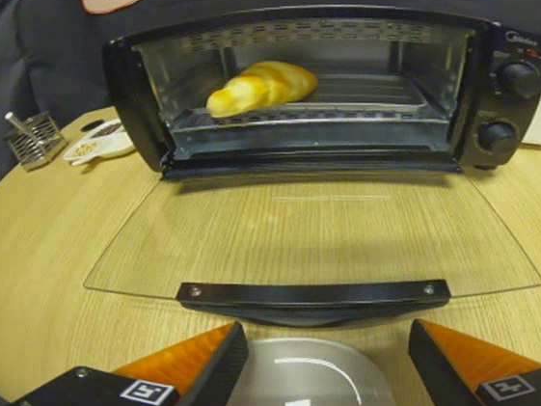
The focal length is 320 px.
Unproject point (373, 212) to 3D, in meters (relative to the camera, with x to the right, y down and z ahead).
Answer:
(0.087, 0.009, 0.257)

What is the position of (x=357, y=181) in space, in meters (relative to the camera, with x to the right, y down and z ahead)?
(0.082, -0.024, 0.294)

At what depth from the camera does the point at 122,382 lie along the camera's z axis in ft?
0.27

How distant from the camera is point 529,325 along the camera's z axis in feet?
0.48

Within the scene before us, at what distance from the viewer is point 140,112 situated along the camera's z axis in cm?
27.6

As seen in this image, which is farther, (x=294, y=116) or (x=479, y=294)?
(x=294, y=116)

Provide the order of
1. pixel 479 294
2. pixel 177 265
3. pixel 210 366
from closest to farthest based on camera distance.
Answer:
pixel 210 366
pixel 479 294
pixel 177 265

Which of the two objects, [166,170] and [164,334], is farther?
[166,170]

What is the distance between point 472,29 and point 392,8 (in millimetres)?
62

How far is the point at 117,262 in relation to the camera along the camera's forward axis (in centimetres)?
25.3

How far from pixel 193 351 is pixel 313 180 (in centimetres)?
22.1

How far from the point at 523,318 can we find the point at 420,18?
0.26 metres

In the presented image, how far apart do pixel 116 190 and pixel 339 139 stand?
273 millimetres

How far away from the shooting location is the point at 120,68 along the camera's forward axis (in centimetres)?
23.4

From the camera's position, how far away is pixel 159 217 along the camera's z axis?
0.30m

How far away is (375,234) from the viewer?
0.774 feet

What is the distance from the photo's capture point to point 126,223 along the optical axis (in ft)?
0.98
